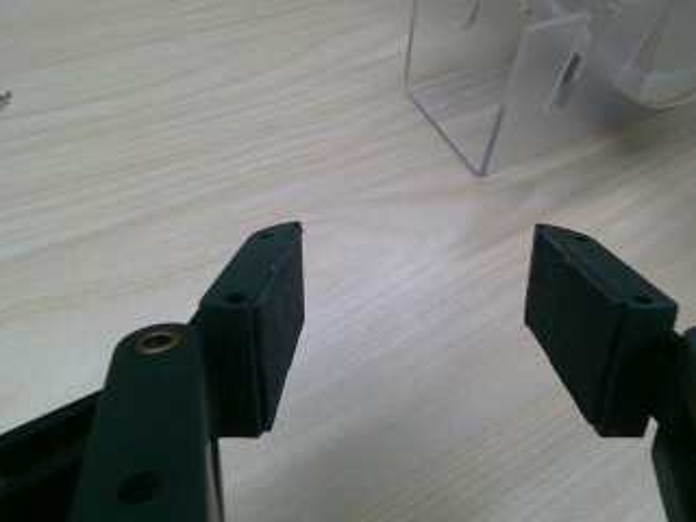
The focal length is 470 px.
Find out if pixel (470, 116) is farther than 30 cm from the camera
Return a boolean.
False
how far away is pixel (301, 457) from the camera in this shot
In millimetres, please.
136 mm, roughly.
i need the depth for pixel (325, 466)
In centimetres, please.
13.4 cm or so.
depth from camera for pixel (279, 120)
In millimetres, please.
218 mm from the camera.
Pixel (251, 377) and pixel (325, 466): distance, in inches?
Somewhere around 2.7 in.
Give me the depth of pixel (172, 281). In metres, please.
About 0.169 m.
